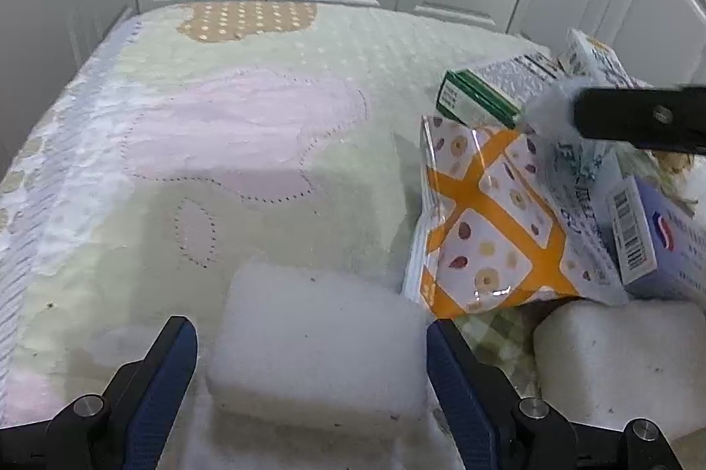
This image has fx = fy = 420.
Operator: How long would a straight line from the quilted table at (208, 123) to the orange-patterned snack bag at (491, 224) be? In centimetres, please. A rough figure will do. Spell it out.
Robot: fourteen centimetres
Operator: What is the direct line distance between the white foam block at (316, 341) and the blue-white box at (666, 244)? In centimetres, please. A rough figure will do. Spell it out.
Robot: fourteen centimetres
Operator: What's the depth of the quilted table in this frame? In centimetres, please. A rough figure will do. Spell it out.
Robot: twenty centimetres
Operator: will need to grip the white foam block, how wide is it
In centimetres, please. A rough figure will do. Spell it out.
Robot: six centimetres
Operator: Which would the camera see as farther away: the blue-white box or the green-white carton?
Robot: the green-white carton
